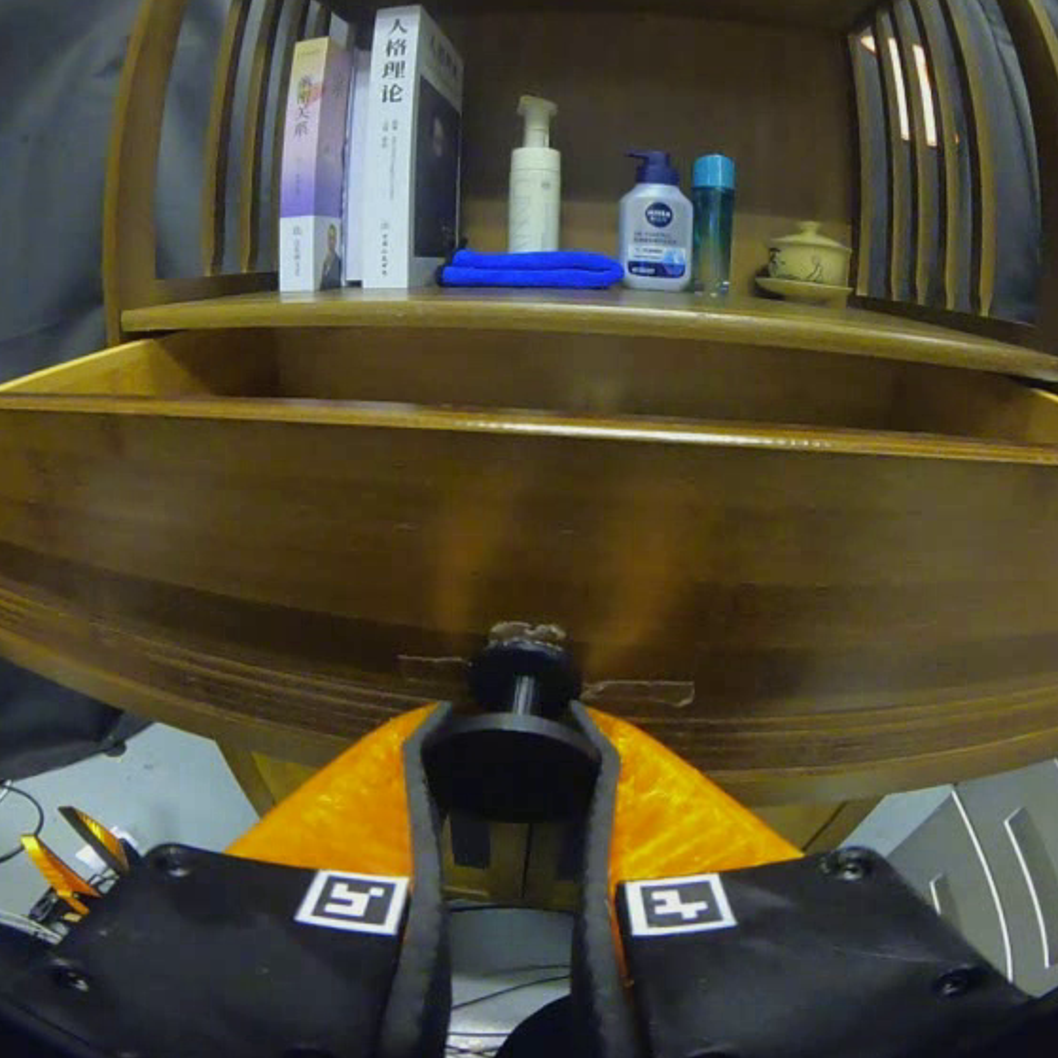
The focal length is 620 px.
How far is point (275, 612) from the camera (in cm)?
14.5
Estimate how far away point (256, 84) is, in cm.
36.7
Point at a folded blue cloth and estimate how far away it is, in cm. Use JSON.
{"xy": [530, 269], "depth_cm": 44.5}
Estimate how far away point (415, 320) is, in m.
0.28
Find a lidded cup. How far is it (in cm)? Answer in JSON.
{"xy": [809, 260], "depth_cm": 46.5}
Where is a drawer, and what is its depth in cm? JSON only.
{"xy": [591, 540], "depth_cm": 12.8}
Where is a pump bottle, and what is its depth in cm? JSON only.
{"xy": [536, 176], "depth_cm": 46.5}
